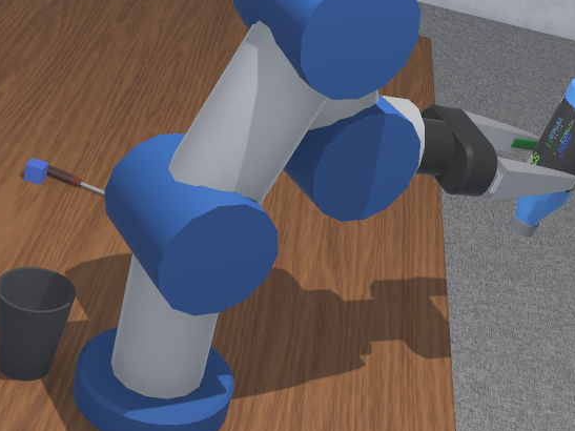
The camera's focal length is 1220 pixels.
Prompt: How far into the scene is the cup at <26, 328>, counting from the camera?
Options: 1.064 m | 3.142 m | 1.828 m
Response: 1.064 m

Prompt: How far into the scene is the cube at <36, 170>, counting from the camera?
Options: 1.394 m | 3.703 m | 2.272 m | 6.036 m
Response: 1.394 m

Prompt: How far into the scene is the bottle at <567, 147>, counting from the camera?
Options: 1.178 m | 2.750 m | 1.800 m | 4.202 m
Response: 1.178 m

